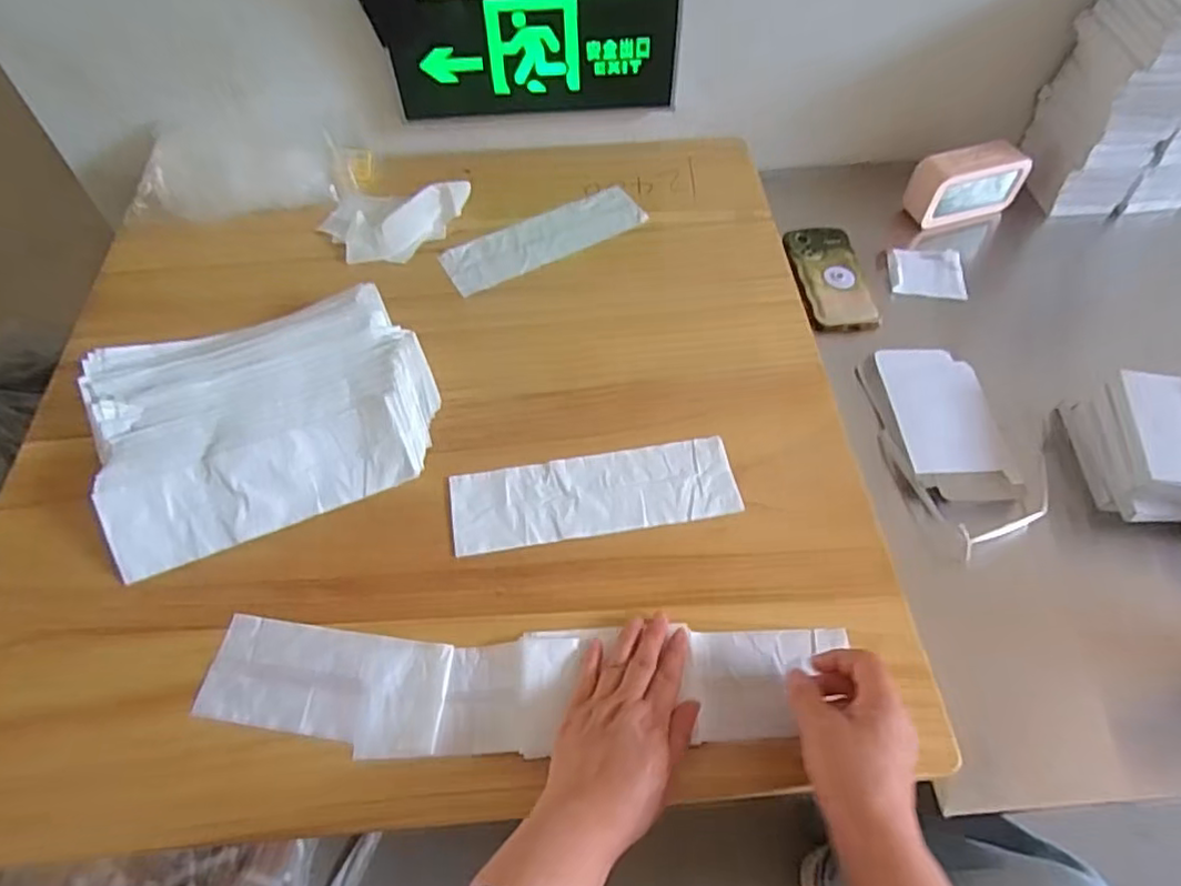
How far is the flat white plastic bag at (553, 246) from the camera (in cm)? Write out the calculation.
Edges: (448, 277), (636, 202)
Actual size ≈ 23.6 cm
Size in pixels = √((636 - 448)² + (277 - 202)²) = 202 px
Focal length ≈ 690 px
Depth = focal length · actual size / size in pixels = 690 · 23.6 / 202 = 80.6 cm
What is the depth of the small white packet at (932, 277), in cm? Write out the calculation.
Edges: (888, 272), (963, 274)
Actual size ≈ 9.2 cm
Size in pixels = √((963 - 888)² + (274 - 272)²) = 75 px
Depth = focal length · actual size / size in pixels = 690 · 9.2 / 75 = 84.6 cm
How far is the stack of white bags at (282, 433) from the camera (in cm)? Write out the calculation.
Edges: (90, 494), (434, 379)
Actual size ≈ 33.9 cm
Size in pixels = √((434 - 90)² + (494 - 379)²) = 363 px
Depth = focal length · actual size / size in pixels = 690 · 33.9 / 363 = 64.4 cm
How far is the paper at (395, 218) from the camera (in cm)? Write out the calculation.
Edges: (320, 230), (462, 211)
Actual size ≈ 16.5 cm
Size in pixels = √((462 - 320)² + (230 - 211)²) = 143 px
Depth = focal length · actual size / size in pixels = 690 · 16.5 / 143 = 79.6 cm
